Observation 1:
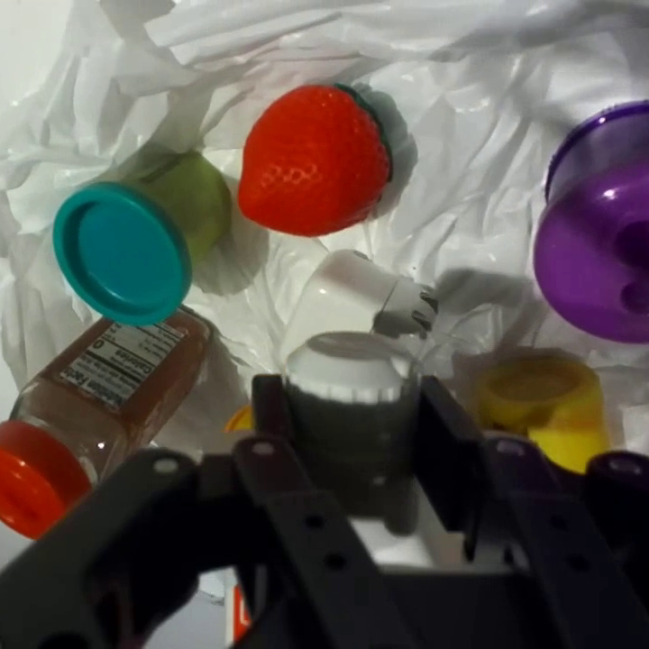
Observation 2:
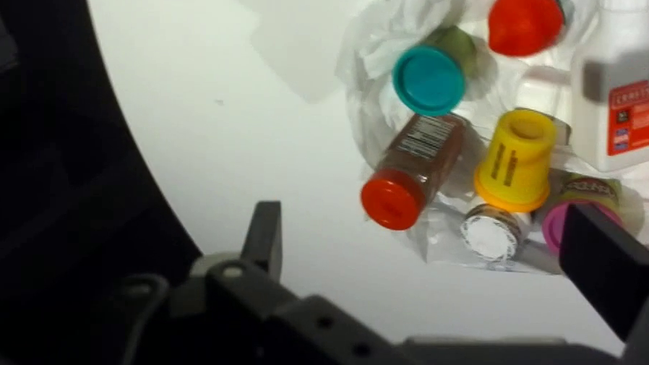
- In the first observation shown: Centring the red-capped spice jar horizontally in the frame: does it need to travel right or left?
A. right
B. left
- A
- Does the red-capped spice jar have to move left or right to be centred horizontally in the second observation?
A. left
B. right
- A
